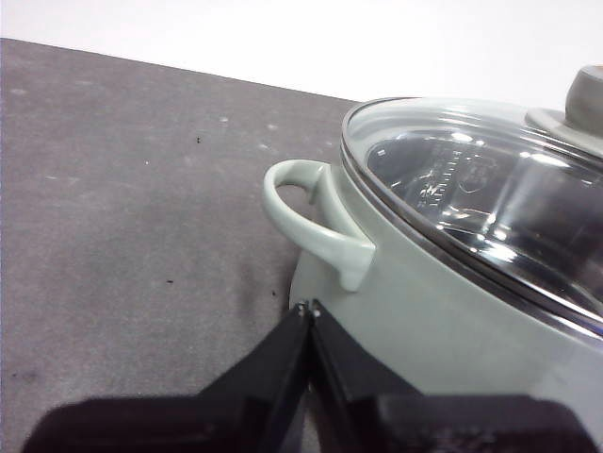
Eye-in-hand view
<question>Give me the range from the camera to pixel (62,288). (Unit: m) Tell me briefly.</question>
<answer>About 0.280 m.</answer>
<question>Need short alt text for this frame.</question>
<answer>Close-up of a gripper beside a covered, light-colored pot on a dark grey surface.</answer>
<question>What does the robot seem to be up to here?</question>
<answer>It looks like the gripper is approaching the pot, possibly to grasp or move it, though the exact task isn't clear.</answer>
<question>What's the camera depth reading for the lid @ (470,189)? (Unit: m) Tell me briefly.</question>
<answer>Roughly 0.318 m from the viewpoint.</answer>
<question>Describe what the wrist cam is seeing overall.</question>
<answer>A pale grey-green pot with a loop handle and a clear lid fills the right side of the view, resting on a dark grey surface with a few small specks. The dark gripper fingers show at the bottom edge, and the background beyond the surface is plain white.</answer>
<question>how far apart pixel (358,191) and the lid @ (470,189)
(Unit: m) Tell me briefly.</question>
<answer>That's roughly 0.170 m.</answer>
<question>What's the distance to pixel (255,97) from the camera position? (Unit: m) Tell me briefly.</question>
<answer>Depth: 0.675 m.</answer>
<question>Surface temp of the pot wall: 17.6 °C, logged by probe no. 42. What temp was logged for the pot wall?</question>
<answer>17.6 °C</answer>
